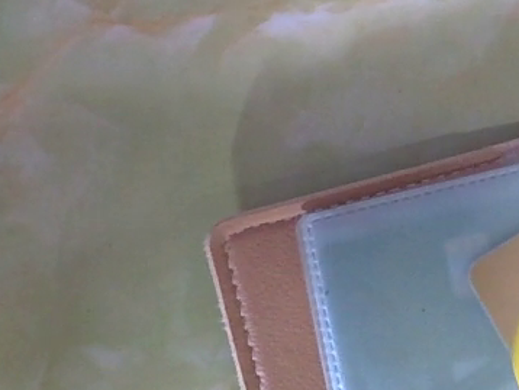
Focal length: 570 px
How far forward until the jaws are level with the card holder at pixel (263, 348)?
0.006 m
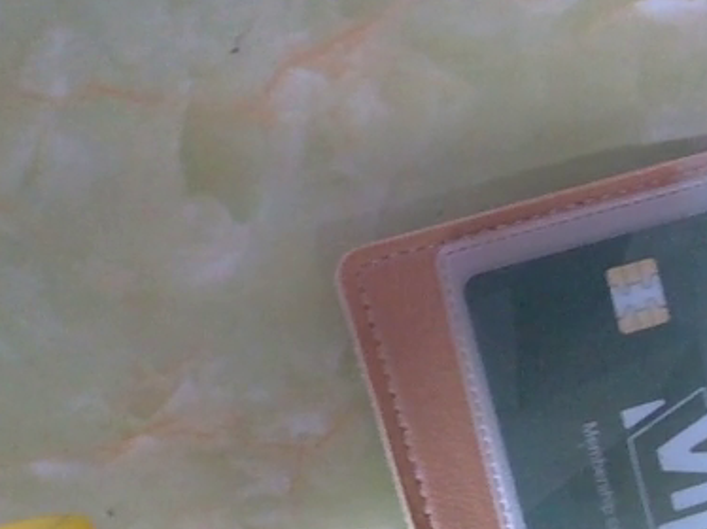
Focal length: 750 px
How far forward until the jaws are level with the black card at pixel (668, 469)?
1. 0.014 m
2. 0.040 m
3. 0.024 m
3. 0.024 m
